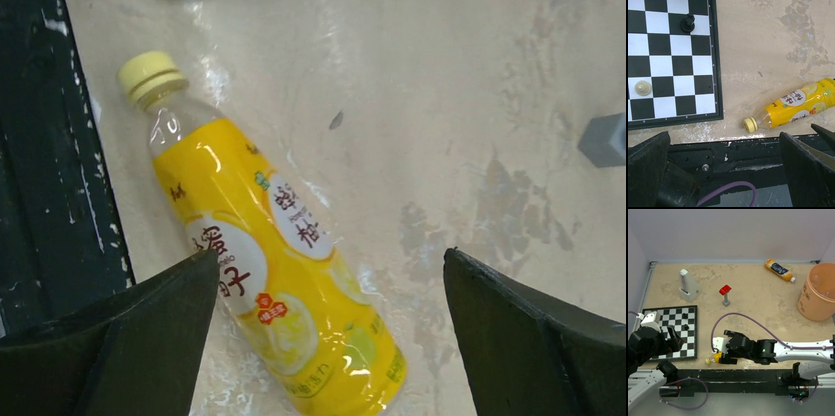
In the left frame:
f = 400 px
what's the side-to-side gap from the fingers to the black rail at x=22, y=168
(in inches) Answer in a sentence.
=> With respect to the gripper tips, the lateral displacement of the black rail at x=22, y=168 is 6.2 in to the left.
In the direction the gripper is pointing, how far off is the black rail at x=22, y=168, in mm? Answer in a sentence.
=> The fingertips would draw level with the black rail at x=22, y=168 after a forward move of 72 mm.
